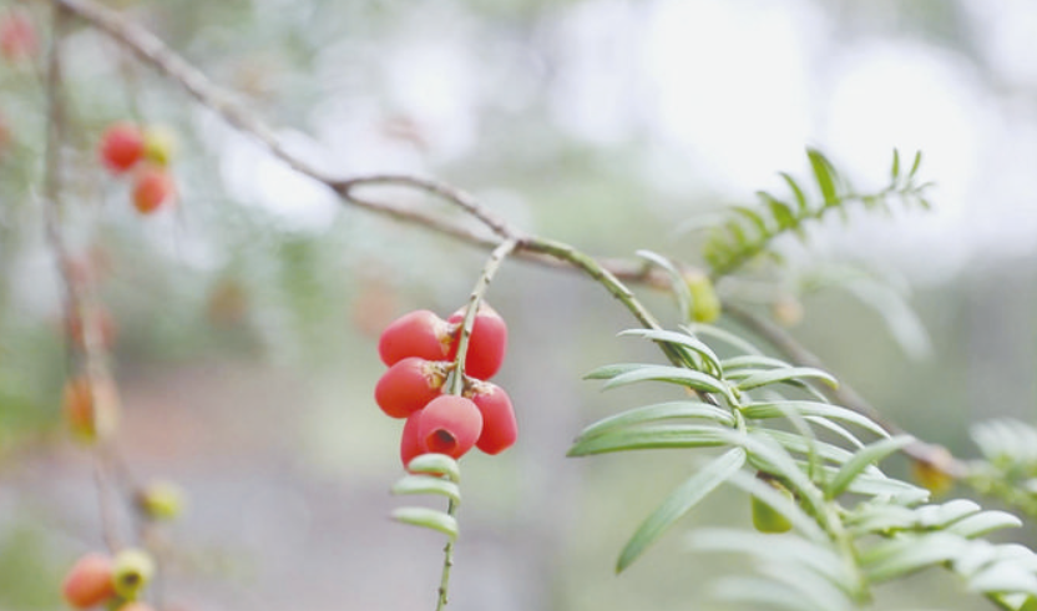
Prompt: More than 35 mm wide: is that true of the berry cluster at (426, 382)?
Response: Nope.

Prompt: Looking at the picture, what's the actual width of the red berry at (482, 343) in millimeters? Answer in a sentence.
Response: It measures about 8 mm.

